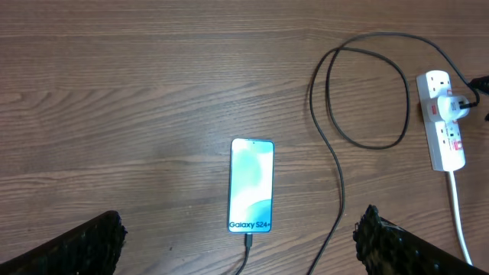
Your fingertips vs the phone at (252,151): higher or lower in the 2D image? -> lower
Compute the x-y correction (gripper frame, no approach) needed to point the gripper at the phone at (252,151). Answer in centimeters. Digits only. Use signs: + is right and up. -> (1.3, -13.9)
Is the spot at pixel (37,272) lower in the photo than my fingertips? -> yes
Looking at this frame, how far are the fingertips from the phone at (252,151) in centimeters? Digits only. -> 33.7
